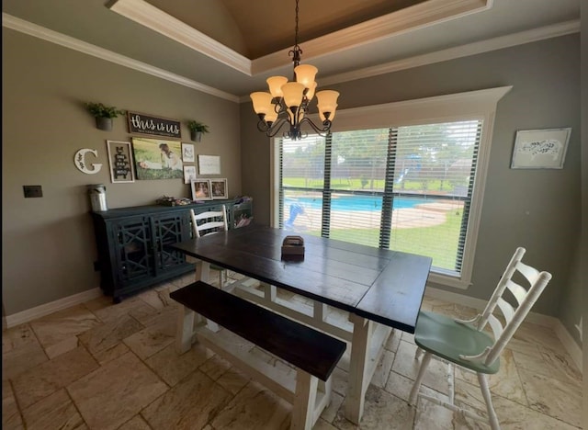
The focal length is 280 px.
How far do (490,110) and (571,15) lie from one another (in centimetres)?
79

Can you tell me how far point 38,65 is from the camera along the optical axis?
2398mm

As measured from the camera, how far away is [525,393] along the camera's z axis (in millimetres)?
1911

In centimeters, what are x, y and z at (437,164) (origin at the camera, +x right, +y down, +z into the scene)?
(148, -52, 288)

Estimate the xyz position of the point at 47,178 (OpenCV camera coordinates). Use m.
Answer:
(-2.23, -0.33, 2.52)

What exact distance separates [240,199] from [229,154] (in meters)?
0.71

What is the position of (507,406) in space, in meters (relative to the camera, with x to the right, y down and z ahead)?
(1.40, 1.25, 1.82)

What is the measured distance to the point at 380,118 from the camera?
3049 mm

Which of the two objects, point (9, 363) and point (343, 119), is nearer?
point (9, 363)

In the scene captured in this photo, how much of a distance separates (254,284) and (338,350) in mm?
1636

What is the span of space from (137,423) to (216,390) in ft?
1.56

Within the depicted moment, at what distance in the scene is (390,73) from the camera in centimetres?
296

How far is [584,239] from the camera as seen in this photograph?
0.84 m

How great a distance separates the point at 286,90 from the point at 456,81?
184cm

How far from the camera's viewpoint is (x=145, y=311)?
8.84 feet

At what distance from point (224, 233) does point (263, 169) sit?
5.70 ft

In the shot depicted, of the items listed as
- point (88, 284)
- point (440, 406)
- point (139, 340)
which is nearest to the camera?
point (440, 406)

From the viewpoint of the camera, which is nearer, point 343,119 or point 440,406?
point 440,406

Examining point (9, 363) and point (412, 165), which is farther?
point (412, 165)

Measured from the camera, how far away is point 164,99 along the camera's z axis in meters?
3.27

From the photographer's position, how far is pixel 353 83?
10.5 ft

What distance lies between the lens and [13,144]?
2.34 metres

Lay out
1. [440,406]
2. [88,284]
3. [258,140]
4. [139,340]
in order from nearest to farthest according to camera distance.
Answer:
[440,406]
[139,340]
[88,284]
[258,140]
